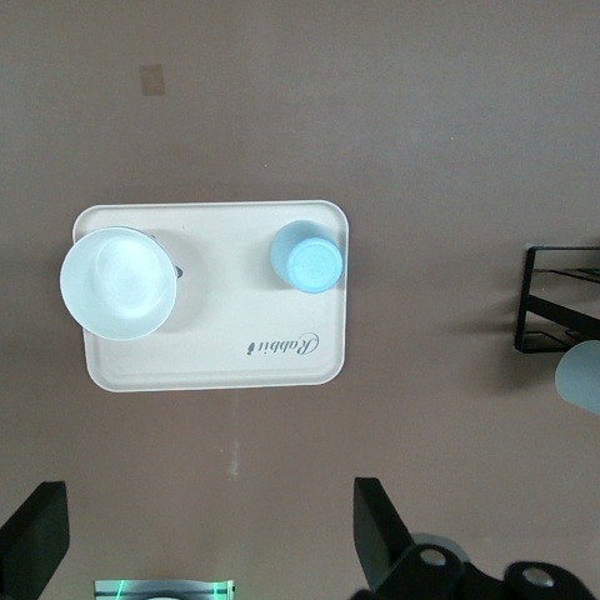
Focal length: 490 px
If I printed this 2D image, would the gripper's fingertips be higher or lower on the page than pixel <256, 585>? higher
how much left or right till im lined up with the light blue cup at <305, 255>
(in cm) right 6.8
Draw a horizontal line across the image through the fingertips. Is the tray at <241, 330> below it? no
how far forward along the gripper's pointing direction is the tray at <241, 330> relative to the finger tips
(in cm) 41.5
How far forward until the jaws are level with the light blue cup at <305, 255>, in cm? 30.6
